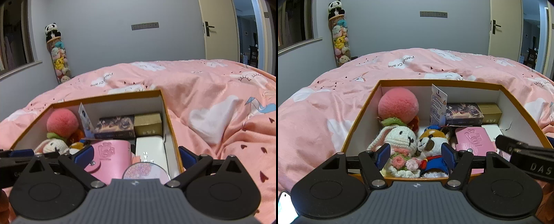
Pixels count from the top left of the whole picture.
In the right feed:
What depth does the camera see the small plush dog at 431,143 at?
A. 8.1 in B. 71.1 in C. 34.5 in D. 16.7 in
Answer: A
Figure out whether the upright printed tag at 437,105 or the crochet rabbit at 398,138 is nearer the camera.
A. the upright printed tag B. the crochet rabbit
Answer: B
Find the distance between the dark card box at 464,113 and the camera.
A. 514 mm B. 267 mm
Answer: B
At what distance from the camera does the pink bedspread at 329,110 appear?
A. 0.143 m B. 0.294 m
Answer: B
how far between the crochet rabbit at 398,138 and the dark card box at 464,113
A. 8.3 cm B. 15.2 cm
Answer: B
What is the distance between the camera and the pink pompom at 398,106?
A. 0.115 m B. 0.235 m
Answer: B
